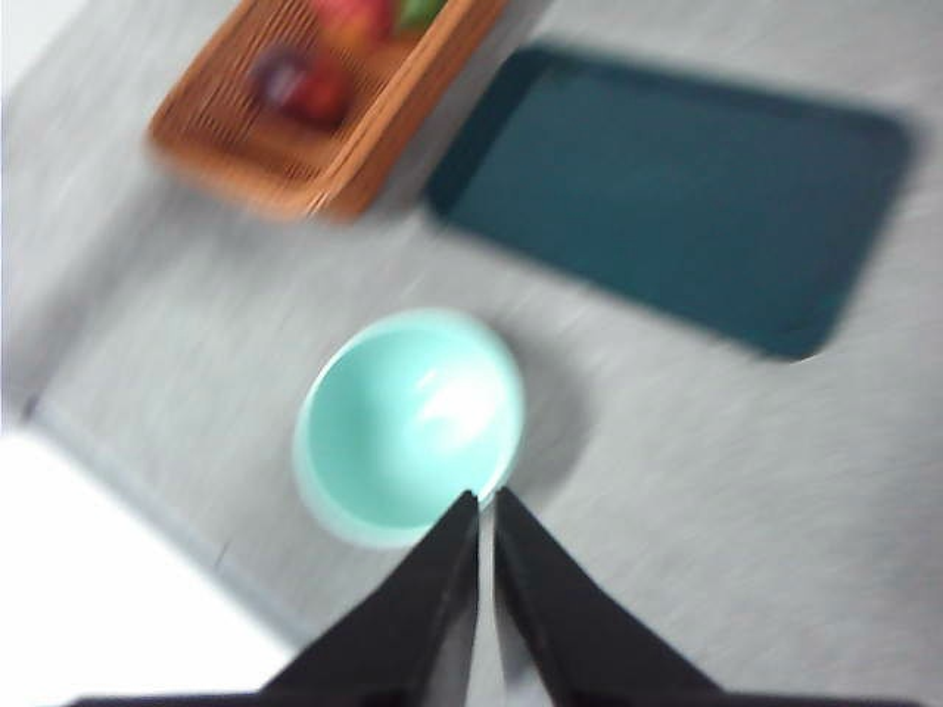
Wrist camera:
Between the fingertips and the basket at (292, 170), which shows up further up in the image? the basket at (292, 170)
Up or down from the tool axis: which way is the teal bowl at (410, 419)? down
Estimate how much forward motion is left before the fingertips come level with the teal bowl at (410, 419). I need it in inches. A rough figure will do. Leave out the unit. 10
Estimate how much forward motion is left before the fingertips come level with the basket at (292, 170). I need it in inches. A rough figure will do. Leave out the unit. 16
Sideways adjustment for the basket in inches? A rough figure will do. left: 6
